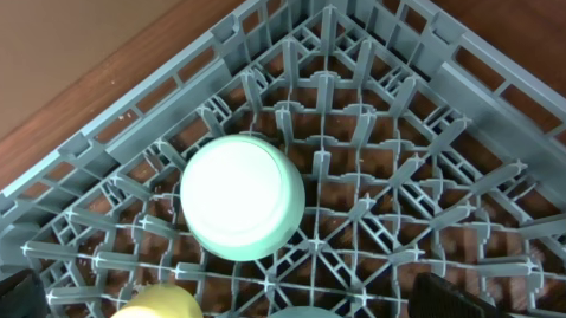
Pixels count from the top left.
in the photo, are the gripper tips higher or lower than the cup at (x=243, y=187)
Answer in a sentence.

In the photo, the gripper tips appear lower than the cup at (x=243, y=187).

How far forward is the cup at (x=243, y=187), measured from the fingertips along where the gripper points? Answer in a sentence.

The forward offset of the cup at (x=243, y=187) from the gripper's fingertips along the gripper's axis is 21.3 cm.

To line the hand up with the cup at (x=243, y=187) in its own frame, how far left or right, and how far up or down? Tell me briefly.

It's 1.2 cm right and 9.5 cm down.

